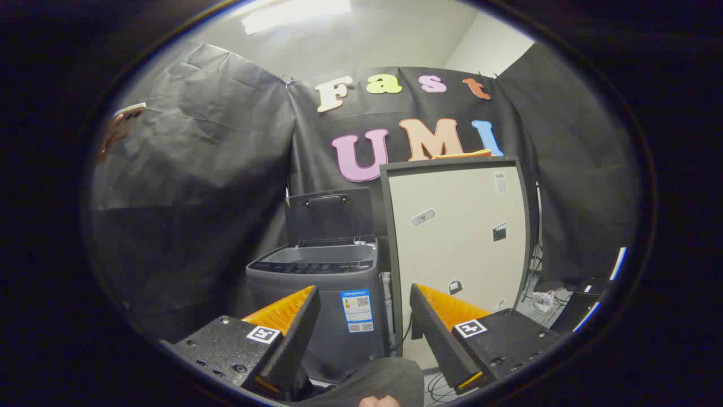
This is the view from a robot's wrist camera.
1. Need the camera-distance difference: point (278, 205) minus point (368, 294).
a) 26.6 inches
b) 17.1 inches
b
2. Tell me how far into the scene point (383, 334) sits, measured from the camera.
a) 32.0 inches
b) 15.4 inches
c) 7.4 inches
d) 3.6 inches
b
3. Estimate depth: point (236, 285).
a) 13.1 inches
b) 22.2 inches
b
